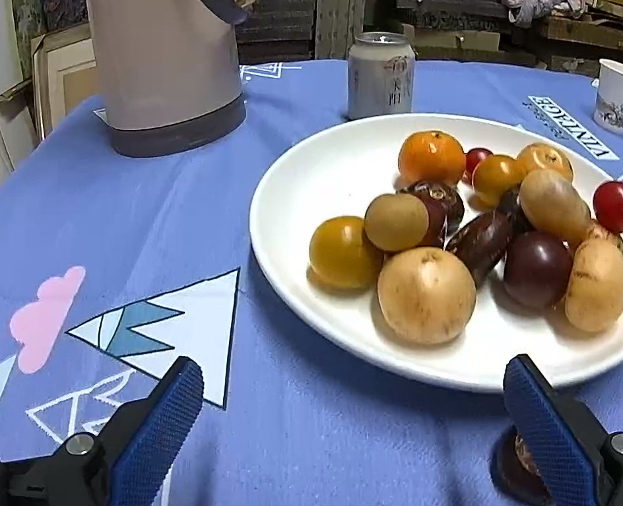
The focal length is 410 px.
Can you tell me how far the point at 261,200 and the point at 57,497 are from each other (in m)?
0.19

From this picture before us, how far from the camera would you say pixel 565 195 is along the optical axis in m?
0.18

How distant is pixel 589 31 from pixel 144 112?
1404 millimetres

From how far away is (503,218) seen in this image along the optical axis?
0.626ft

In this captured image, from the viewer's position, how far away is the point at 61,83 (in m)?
1.13

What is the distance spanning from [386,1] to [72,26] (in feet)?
3.65

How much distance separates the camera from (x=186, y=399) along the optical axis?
0.11 meters

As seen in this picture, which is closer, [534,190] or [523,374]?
[523,374]

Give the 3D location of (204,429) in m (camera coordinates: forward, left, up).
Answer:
(0.164, 0.049, -0.078)

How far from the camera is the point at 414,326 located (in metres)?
0.16

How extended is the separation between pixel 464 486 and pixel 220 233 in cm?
21.0

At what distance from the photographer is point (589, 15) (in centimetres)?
97.2

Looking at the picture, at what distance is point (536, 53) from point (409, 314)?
4.713 feet

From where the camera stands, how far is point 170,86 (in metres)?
0.34

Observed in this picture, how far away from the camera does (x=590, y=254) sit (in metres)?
0.16

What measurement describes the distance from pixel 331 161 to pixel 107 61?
242mm

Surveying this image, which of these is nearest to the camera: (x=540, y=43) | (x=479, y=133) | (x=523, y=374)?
(x=523, y=374)

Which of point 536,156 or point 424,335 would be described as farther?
point 536,156

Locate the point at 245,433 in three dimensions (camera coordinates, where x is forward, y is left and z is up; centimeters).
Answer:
(16.2, 3.0, -7.8)

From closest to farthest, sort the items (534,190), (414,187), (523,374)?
(523,374), (534,190), (414,187)

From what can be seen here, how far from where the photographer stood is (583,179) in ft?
0.83

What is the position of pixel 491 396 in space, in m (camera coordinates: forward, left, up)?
(0.165, -0.082, -0.067)

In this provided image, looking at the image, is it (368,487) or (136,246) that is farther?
(136,246)
